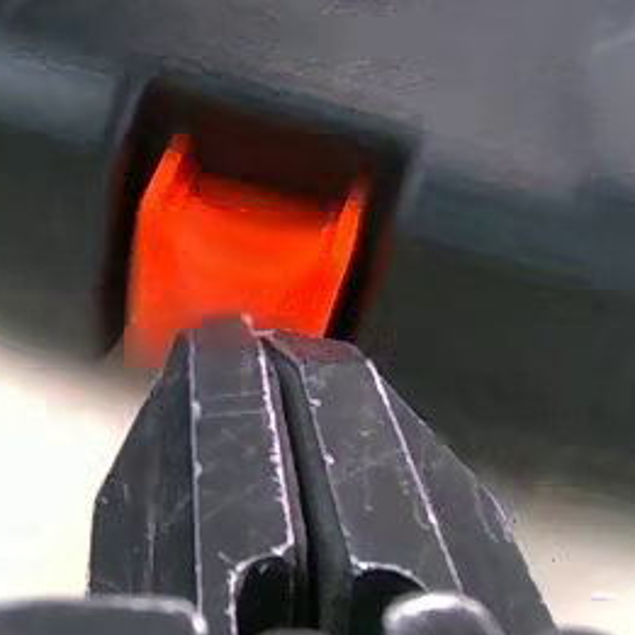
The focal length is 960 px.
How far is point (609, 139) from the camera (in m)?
0.112
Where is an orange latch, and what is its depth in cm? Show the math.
Location: (220, 249)
Endpoints: (135, 243), (337, 296)
Span in pixels = √((337 − 135)² + (296 − 243)²) = 209 px
Actual span ≈ 2.6 cm
Depth = focal length × actual span ÷ span in pixels = 960 × 2.6 ÷ 209 = 11.9 cm
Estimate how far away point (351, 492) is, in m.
0.067
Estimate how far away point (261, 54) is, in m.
0.115
